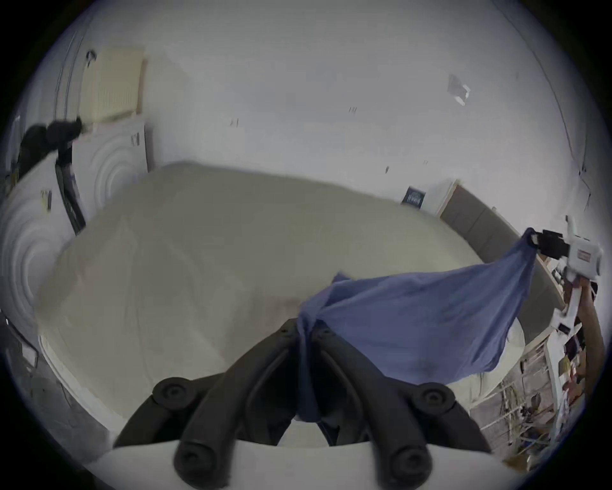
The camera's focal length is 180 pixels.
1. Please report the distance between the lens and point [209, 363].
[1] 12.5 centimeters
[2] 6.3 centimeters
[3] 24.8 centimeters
[3] 24.8 centimeters
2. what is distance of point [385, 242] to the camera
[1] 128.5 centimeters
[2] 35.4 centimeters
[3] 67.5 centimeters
[3] 67.5 centimeters
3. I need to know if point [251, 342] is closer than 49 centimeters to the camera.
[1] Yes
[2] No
[1] Yes
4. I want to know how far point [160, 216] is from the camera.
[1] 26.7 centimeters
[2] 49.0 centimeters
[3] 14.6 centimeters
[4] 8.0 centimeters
[2] 49.0 centimeters
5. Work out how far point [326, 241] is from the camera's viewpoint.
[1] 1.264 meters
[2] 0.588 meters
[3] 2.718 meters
[2] 0.588 meters
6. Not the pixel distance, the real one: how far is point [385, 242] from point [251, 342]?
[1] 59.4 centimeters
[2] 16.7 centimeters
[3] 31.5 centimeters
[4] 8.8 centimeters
[1] 59.4 centimeters
